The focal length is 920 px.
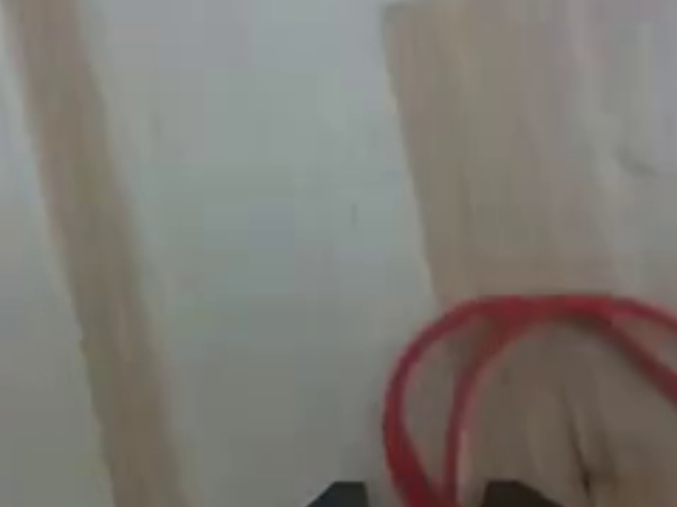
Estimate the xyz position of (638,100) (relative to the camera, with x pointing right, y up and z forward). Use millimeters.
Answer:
(34, 17, 108)

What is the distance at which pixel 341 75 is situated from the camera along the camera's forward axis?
11.0 cm

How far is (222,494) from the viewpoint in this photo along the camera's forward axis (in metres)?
0.109

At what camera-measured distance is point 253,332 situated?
0.359 ft

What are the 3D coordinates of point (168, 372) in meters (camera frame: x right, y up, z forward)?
(-0.020, -0.014, 0.110)

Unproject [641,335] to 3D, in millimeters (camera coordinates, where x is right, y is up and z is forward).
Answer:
(35, -10, 106)

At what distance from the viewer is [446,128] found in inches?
4.28

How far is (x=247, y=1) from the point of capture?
110 mm

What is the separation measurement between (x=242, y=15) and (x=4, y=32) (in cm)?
2.8

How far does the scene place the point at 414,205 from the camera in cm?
10.9

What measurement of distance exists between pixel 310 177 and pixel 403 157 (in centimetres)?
1.1

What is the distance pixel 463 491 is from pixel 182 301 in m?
0.040

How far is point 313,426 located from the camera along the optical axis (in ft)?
0.356

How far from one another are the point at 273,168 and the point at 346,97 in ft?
0.039

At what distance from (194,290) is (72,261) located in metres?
0.015

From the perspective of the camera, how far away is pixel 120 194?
0.363ft

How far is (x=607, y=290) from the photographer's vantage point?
0.352 ft
